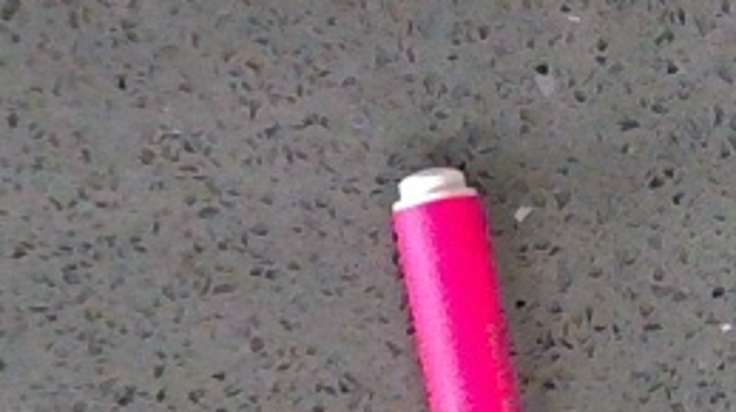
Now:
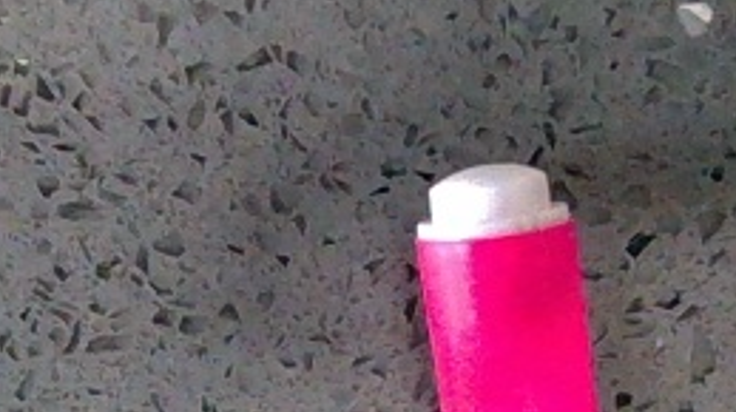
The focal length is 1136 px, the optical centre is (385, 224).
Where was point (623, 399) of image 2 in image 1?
[517, 301]
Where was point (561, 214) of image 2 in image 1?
[467, 191]
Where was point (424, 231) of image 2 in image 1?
[395, 205]
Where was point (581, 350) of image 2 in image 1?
[482, 265]
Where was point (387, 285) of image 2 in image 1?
[381, 243]
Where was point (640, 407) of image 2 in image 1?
[527, 305]
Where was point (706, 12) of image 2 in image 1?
[548, 80]
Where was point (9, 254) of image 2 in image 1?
[169, 239]
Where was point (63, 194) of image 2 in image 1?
[198, 204]
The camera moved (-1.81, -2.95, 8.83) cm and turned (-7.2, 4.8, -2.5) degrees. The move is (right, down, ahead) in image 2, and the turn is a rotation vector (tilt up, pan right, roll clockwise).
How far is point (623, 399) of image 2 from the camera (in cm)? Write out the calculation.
Match in image 1: (517, 301)
Lens distortion: small
With the camera's turn undone = (517, 301) rotated by (7.2, -4.8, 2.5) degrees = (421, 162)
Shift in y = 162 - 399 = -237 px
Pixels from centre = 162 - 224 = -62 px
Depth = (focal length * move down - pixels from centre * move ahead) / shift = (1136 * (-2.95) - (-62) * 8.83) / (-237) = (-3351.2 - (-547.46)) / (-237) = -2803.74 / (-237) = 11.8 cm
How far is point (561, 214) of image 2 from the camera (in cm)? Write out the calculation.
Match in image 1: (467, 191)
Lens distortion: small
With the camera's turn undone = (467, 191) rotated by (7.2, -4.8, 2.5) degrees = (376, 49)
Shift in x = 376 - 561 = -185 px
Pixels from centre = 376 - 385 = -9 px
Depth = (focal length * move right - pixels from centre * move ahead) / shift = (1136 * (-1.81) - (-9) * 8.83) / (-185) = (-2056.16 - (-79.47)) / (-185) = -1976.69 / (-185) = 10.7 cm
